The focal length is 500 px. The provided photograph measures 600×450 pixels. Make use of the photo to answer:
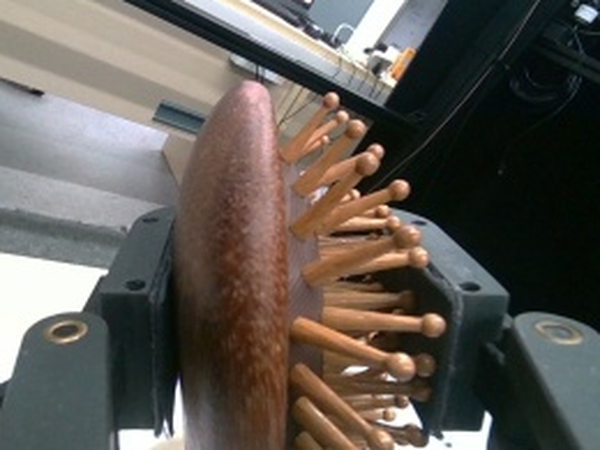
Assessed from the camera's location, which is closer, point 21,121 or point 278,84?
point 278,84

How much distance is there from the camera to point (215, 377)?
0.074m

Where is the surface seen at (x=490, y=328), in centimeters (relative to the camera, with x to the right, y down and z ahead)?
(3.1, 1.7, 8.8)

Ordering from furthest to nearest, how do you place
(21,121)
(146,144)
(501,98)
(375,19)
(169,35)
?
(375,19), (146,144), (21,121), (501,98), (169,35)

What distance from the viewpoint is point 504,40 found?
1256 millimetres

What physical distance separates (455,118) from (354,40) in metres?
0.555

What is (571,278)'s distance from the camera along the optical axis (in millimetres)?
1256

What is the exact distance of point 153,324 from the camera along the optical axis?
3.14 inches

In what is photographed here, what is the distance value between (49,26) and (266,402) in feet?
4.105

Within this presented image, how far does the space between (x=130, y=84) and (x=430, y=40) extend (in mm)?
758

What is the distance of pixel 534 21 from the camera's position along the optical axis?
1254 millimetres

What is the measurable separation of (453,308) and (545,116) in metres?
1.442

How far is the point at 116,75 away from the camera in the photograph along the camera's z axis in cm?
122.0

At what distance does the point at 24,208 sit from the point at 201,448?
139.4 centimetres

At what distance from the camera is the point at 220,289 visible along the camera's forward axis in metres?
0.075

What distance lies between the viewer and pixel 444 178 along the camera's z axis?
1453 millimetres

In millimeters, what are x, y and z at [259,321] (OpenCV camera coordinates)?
(-6, 14, 74)

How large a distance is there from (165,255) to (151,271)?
11 millimetres

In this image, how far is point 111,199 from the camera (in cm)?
154.6

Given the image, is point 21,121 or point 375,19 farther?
point 375,19

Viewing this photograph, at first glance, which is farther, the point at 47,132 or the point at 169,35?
the point at 47,132

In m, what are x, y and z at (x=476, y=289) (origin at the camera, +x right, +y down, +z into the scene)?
(0.030, 0.011, 0.090)

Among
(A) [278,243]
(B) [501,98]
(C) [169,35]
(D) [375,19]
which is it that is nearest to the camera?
(A) [278,243]
